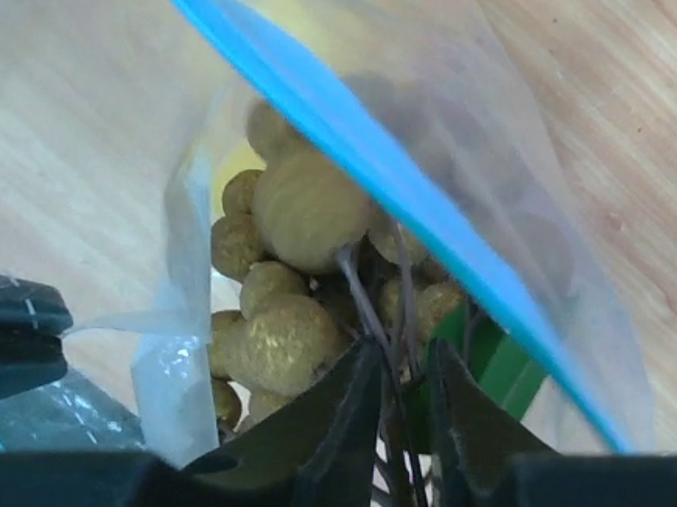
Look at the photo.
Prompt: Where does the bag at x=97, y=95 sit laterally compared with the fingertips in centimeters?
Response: Left by 16.6 cm.

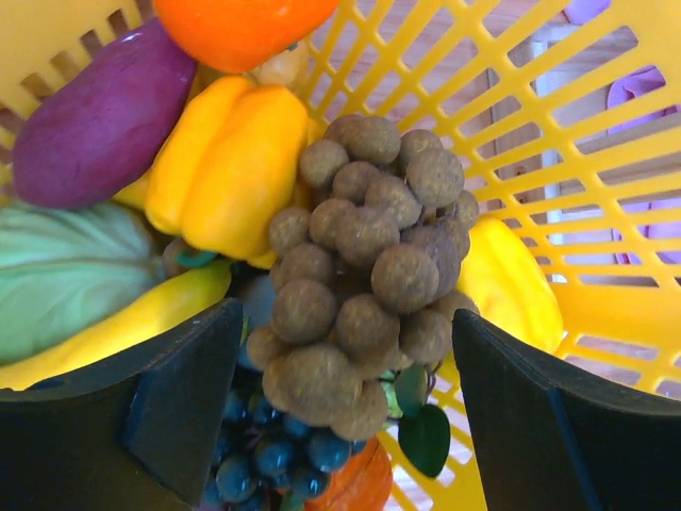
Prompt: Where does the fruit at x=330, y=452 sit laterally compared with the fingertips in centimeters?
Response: Left by 0.5 cm.

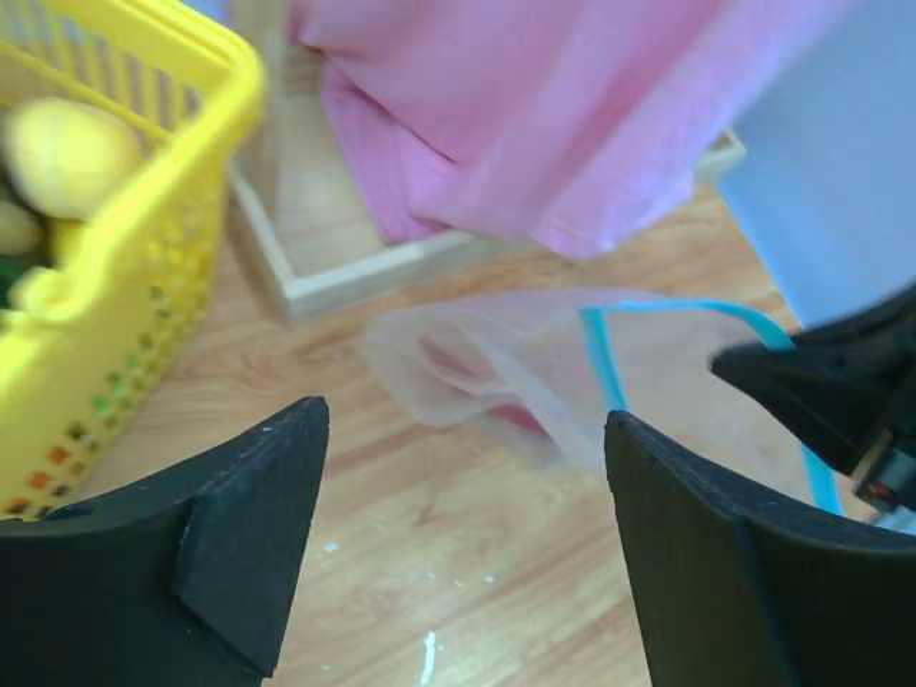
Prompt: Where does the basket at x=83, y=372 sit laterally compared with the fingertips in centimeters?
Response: Left by 18.7 cm.

